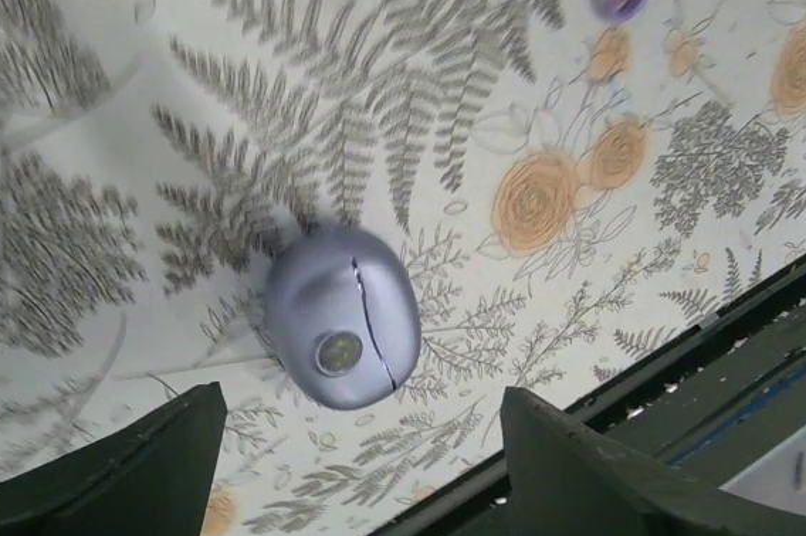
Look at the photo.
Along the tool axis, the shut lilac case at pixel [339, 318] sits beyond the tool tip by 4 centimetres.
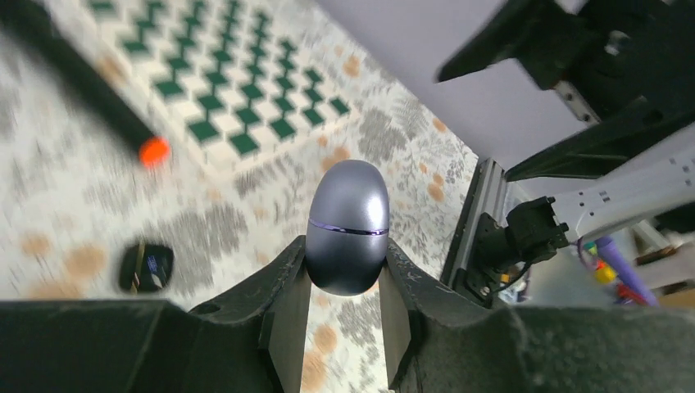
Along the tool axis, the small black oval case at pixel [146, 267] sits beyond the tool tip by 8 centimetres.
